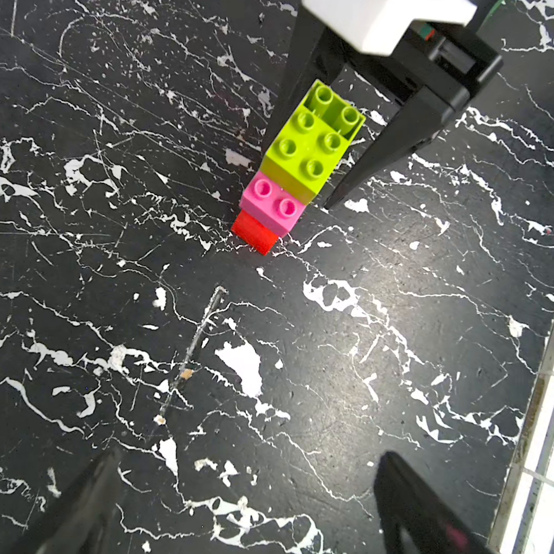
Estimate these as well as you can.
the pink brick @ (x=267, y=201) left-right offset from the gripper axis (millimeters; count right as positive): 9
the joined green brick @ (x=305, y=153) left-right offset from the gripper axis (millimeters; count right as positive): 27
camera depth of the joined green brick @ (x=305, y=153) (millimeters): 170
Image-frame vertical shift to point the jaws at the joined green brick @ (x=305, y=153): up
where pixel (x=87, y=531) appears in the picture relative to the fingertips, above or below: below
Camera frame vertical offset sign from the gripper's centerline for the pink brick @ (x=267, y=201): up
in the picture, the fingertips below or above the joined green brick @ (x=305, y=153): below
